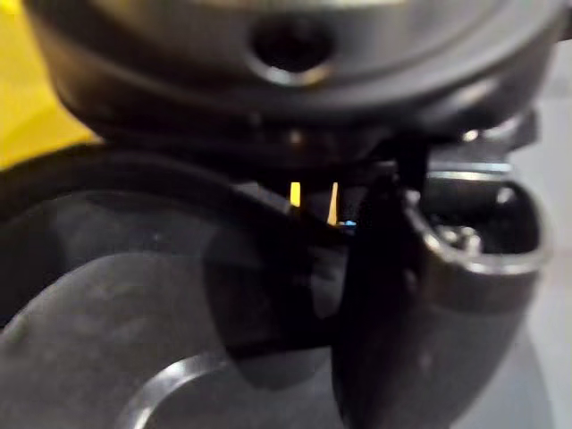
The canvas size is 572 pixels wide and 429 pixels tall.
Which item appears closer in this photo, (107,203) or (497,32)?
(497,32)

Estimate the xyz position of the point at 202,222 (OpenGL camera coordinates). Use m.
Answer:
(-0.028, 0.002, -0.078)

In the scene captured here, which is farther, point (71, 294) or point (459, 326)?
point (71, 294)

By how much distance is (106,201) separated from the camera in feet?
0.213

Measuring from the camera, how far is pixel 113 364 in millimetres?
72

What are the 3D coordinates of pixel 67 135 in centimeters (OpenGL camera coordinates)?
(-5.4, 2.2, -6.2)

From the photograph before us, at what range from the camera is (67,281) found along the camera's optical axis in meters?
0.070

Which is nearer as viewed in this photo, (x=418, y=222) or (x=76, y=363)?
(x=418, y=222)

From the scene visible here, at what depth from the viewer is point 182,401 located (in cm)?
7.8

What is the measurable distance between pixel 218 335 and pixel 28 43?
94mm

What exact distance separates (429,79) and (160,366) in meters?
0.094

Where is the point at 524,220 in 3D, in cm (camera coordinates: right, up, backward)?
(3.8, 0.2, -4.5)

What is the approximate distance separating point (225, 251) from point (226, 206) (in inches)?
0.54

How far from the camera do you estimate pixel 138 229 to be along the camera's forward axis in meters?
0.071

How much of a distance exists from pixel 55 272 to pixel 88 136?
0.036 metres

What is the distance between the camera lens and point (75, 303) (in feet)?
0.231

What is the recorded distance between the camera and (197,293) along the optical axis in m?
0.080

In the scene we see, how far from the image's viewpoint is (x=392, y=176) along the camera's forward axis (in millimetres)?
53

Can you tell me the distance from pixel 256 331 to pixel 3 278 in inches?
2.64

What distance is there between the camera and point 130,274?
0.073 m

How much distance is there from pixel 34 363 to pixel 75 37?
0.079 metres
